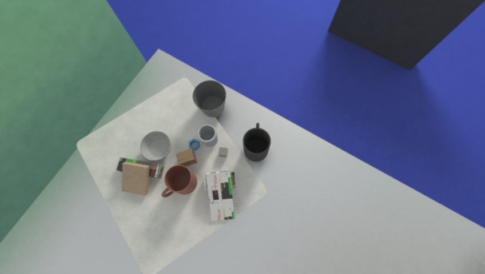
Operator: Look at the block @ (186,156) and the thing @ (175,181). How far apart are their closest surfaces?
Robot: 10 mm
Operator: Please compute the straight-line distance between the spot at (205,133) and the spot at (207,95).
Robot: 135 mm
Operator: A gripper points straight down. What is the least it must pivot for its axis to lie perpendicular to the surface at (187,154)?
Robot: 0 degrees
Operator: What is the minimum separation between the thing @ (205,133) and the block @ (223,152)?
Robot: 21 mm
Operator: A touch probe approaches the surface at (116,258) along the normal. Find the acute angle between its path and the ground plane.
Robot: 90 degrees
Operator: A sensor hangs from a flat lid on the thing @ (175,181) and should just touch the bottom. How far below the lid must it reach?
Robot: 89 mm
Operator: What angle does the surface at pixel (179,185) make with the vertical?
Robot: 90 degrees
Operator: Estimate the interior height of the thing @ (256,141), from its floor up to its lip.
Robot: 100 mm
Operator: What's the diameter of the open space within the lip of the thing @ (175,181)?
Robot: 73 mm
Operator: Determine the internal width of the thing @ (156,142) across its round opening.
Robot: 93 mm
